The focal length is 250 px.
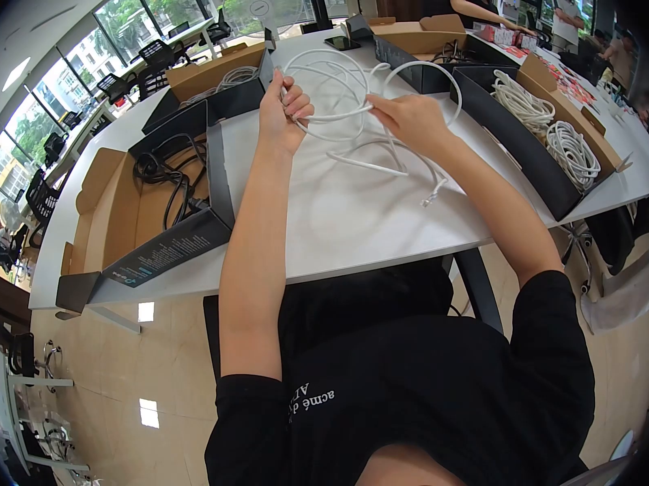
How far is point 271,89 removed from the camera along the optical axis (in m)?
0.263

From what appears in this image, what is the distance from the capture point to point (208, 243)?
1.064 ft

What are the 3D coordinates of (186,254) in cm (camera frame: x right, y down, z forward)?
(-20.0, 1.6, 32.4)

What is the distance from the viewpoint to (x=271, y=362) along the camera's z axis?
9.78 inches

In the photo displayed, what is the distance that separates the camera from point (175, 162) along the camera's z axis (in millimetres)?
447

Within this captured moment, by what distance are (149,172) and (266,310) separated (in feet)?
1.462

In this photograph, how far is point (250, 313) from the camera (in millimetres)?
250

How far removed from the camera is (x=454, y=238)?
0.292 meters

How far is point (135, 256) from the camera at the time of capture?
277 mm

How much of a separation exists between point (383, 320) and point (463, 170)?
269 millimetres

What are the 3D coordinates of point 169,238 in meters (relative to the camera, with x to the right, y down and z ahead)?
(-0.201, -0.007, 0.279)

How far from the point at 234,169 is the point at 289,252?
0.211 m

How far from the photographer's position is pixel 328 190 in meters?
0.351

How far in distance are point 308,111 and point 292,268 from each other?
20.3 cm

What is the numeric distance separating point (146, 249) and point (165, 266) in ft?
0.187

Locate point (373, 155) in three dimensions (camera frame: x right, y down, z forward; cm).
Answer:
(7.9, -13.9, 37.1)

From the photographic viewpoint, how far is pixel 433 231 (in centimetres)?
30.0
